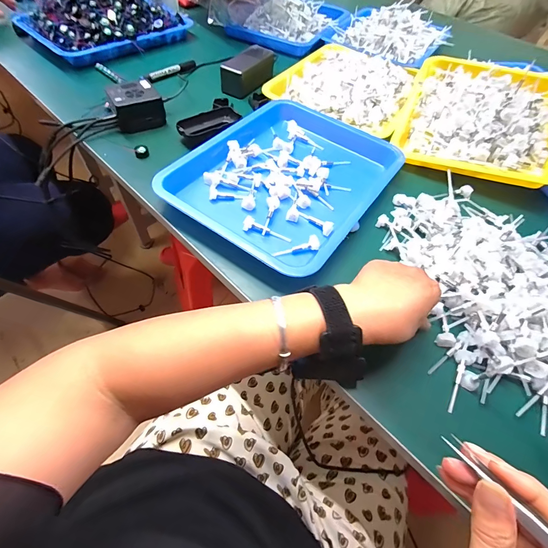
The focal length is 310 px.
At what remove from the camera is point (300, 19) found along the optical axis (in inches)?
31.04

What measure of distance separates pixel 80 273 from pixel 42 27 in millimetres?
734

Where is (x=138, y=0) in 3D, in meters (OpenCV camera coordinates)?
(-0.321, -0.645, 0.727)

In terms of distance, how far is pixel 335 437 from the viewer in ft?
1.698

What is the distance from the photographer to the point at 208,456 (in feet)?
1.455

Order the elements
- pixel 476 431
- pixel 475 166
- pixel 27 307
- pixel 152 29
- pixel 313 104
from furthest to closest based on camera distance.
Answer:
pixel 27 307
pixel 152 29
pixel 313 104
pixel 475 166
pixel 476 431

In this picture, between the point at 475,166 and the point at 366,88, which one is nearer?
the point at 475,166

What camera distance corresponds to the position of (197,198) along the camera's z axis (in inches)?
17.46

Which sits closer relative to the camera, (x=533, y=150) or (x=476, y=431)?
(x=476, y=431)

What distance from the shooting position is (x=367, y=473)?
0.467 m

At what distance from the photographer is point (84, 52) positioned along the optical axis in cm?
65.6

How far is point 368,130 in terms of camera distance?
565mm

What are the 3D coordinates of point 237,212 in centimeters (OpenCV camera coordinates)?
(-5.2, -8.8, 44.0)

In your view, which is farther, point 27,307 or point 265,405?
point 27,307

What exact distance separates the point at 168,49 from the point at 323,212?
66.3cm

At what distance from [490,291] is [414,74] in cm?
54.2

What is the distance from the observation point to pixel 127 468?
40.4 centimetres

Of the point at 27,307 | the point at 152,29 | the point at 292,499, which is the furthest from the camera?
the point at 27,307

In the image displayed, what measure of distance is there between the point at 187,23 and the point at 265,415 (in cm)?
91.2

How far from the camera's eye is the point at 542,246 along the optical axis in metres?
0.433

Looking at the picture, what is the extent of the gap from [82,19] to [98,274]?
2.835 ft

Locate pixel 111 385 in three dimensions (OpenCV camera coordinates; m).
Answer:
(-0.107, 0.073, 0.202)

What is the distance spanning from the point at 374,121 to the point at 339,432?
22.06 inches
